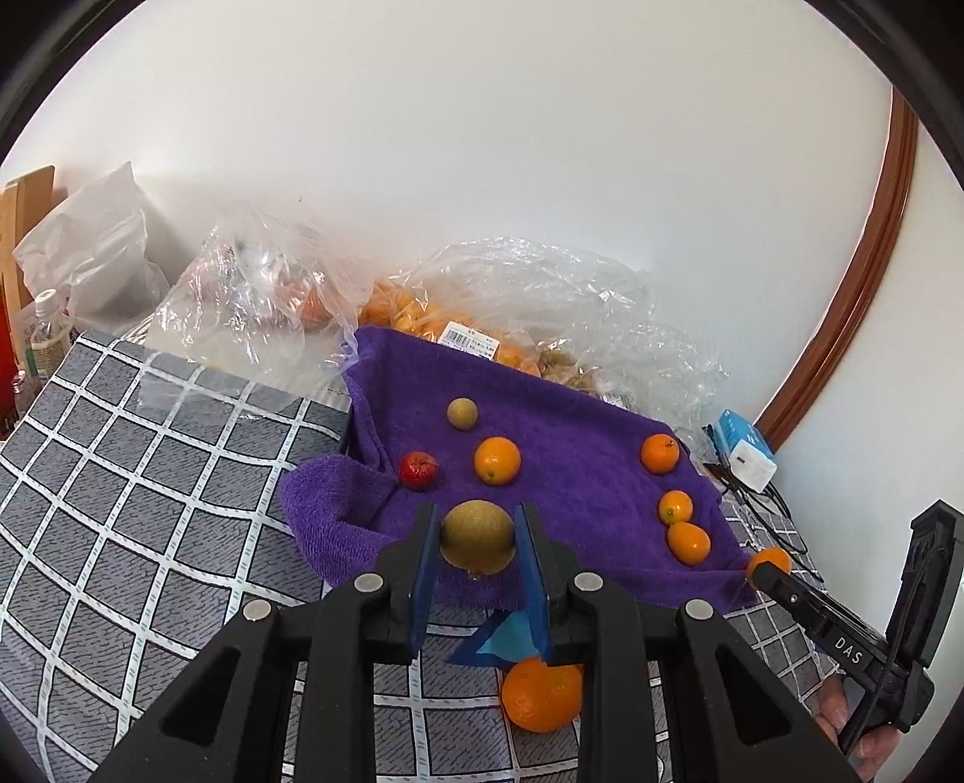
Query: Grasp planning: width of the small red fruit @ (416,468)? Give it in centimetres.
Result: 2.3 cm
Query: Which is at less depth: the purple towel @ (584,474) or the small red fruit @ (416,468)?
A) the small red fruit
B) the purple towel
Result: A
